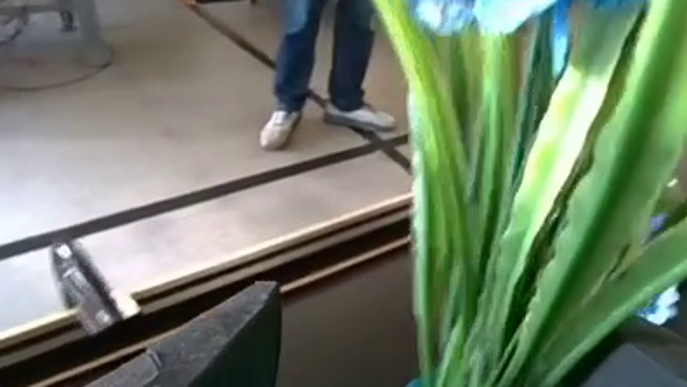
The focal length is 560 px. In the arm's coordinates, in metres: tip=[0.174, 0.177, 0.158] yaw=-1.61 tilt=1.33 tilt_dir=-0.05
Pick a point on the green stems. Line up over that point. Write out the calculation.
Green stems: pixel (580, 252)
Spot straight below the gripper: (422, 313)
Error right in the image ≈ 0.017 m
Error up in the image ≈ -0.018 m (measured in the arm's xy plane; from this camera angle, the point appears above the landing spot)
Image right, in the arm's axes = (cos(yaw), sin(yaw)) = (cos(-1.61), sin(-1.61)) = (-0.039, -0.999)
Image up, in the arm's axes = (-sin(yaw), cos(yaw)) = (0.999, -0.039)
Move = error right × image right + error up × image up = 0.017 × (-0.039, -0.999) + (-0.018) × (0.999, -0.039) = (-0.019, -0.016) m
Target = tip + move = (0.174, 0.177) + (-0.019, -0.016) = (0.155, 0.161) m
Length of the move = √((-0.019)² + (-0.016)²) = 0.025 m
Lined up already (within 0.02 m)? 0.025 ≥ 0.02, so no
